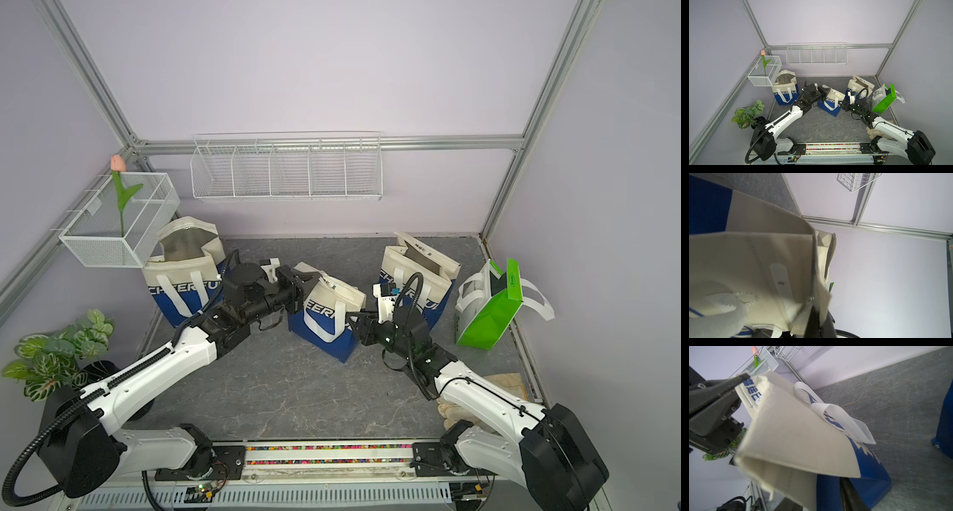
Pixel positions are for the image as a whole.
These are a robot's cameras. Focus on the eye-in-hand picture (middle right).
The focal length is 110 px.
camera to pixel (883, 235) distance pls
[mm]

753

What's the camera's distance to pixel (920, 292) in mm?

668

Let me know the depth of pixel (844, 230). [mm]

787

how far is pixel (875, 202) from pixel (840, 190) in real life
[mm]

190

Camera distance of pixel (922, 314) in mm?

647

